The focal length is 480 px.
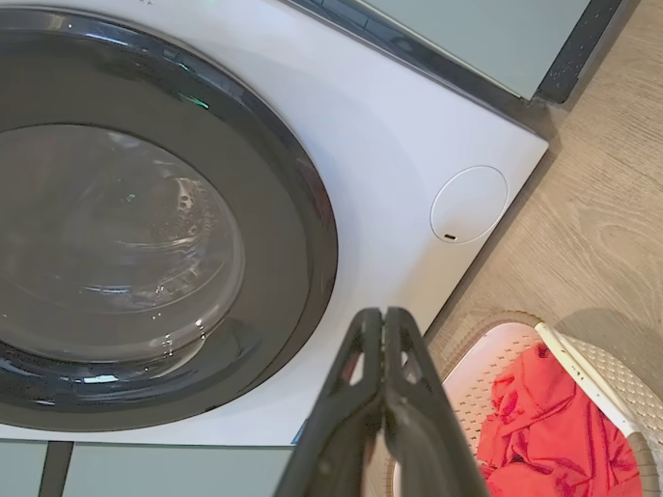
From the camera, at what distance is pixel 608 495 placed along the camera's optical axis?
15.21 inches

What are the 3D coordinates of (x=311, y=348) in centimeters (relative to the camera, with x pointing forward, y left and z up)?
(65.9, 2.7, -13.7)

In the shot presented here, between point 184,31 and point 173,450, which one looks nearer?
point 184,31

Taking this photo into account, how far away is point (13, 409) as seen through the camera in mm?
556

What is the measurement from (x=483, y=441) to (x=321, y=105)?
0.398 metres

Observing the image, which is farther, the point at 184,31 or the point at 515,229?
the point at 515,229

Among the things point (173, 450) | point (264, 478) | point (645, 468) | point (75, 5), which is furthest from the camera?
point (264, 478)

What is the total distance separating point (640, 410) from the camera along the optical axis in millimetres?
334

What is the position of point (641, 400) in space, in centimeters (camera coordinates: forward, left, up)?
(35.5, -24.6, -12.2)

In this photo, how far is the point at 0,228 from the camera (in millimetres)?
481

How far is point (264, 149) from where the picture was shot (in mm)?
444

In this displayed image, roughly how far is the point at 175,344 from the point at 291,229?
0.228m

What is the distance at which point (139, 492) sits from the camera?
29.86 inches

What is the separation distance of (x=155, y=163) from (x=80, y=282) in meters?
0.171

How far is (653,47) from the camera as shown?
1.655ft

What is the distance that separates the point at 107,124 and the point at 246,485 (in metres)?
0.659

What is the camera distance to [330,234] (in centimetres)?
51.7

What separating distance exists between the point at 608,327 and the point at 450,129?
27.5 centimetres

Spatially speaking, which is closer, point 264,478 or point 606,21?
point 606,21

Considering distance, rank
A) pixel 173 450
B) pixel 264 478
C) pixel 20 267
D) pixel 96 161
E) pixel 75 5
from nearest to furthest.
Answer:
pixel 75 5 < pixel 96 161 < pixel 20 267 < pixel 173 450 < pixel 264 478

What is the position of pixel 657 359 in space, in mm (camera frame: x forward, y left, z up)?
(429, -314, -108)

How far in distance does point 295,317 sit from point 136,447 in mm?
328

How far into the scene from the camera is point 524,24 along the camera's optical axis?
49.0 cm
